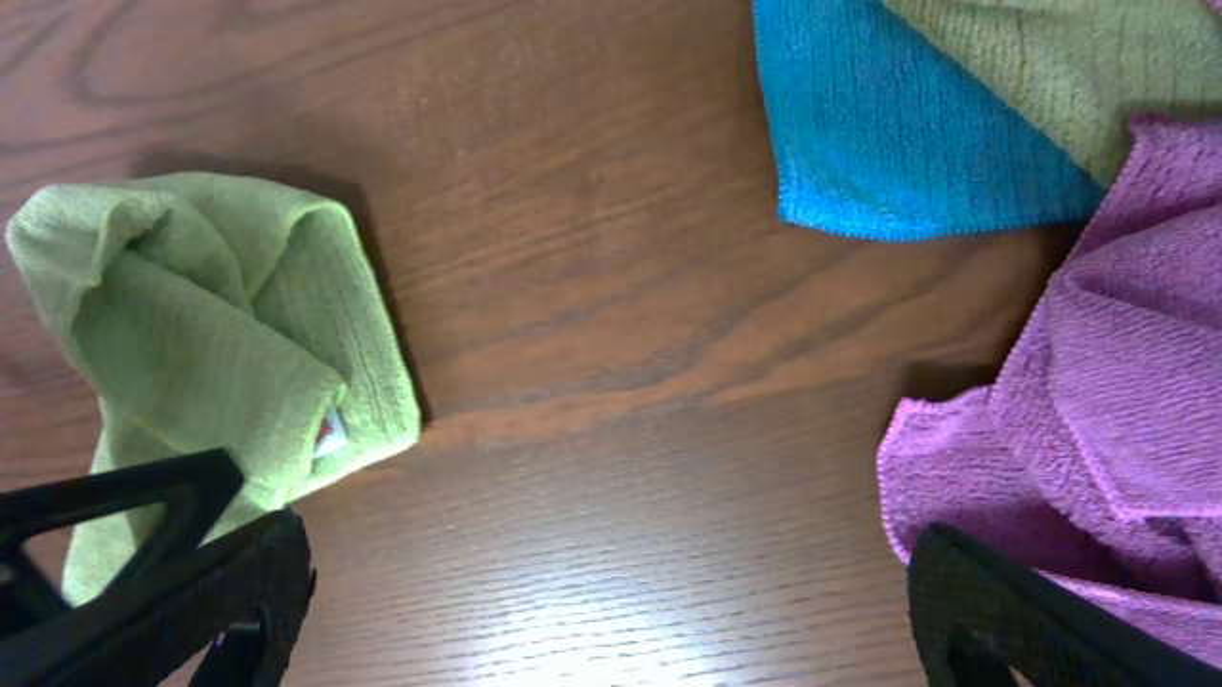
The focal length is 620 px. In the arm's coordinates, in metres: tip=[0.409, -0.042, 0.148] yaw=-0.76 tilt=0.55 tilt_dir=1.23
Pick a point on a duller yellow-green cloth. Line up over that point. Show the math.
Duller yellow-green cloth: at (1070, 60)
Going straight down, the gripper lands at: (702, 454)
Error right in the picture ≈ 0.124 m
Error up in the picture ≈ 0.136 m
Picture right, in the arm's axes = (cos(yaw), sin(yaw)) = (cos(-0.76), sin(-0.76)) = (0.725, -0.689)
Picture up, in the arm's axes = (-sin(yaw), cos(yaw)) = (0.689, 0.725)
Move = error right * picture right + error up * picture up = 0.124 * (0.725, -0.689) + 0.136 * (0.689, 0.725) = (0.184, 0.013) m
Goal = tip + move = (0.409, -0.042) + (0.184, 0.013) = (0.593, -0.029) m
Length of the move = sqrt(0.184^2 + 0.013^2) = 0.184 m
Lined up before the move (within 0.02 m)? 0.184 >= 0.02, so no
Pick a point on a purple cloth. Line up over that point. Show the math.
Purple cloth: at (1089, 384)
Going straight down, the gripper lands at: (702, 454)
Error right in the picture ≈ 0.121 m
Error up in the picture ≈ 0.028 m
Picture right, in the arm's axes = (cos(yaw), sin(yaw)) = (cos(-0.76), sin(-0.76)) = (0.725, -0.689)
Picture up, in the arm's axes = (-sin(yaw), cos(yaw)) = (0.689, 0.725)
Move = error right * picture right + error up * picture up = 0.121 * (0.725, -0.689) + 0.028 * (0.689, 0.725) = (0.107, -0.063) m
Goal = tip + move = (0.409, -0.042) + (0.107, -0.063) = (0.516, -0.105) m
Length of the move = sqrt(0.107^2 + (-0.063)^2) = 0.124 m
Lined up before the move (within 0.02 m)? 0.124 >= 0.02, so no
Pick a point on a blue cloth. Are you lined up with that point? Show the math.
Blue cloth: at (898, 115)
Going straight down, the gripper lands at: (702, 454)
Error right in the picture ≈ 0.074 m
Error up in the picture ≈ 0.127 m
Picture right, in the arm's axes = (cos(yaw), sin(yaw)) = (cos(-0.76), sin(-0.76)) = (0.725, -0.689)
Picture up, in the arm's axes = (-sin(yaw), cos(yaw)) = (0.689, 0.725)
Move = error right * picture right + error up * picture up = 0.074 * (0.725, -0.689) + 0.127 * (0.689, 0.725) = (0.141, 0.041) m
Goal = tip + move = (0.409, -0.042) + (0.141, 0.041) = (0.550, -0.001) m
Length of the move = sqrt(0.141^2 + 0.041^2) = 0.147 m
Lined up (within 0.02 m)? 0.147 >= 0.02, so no
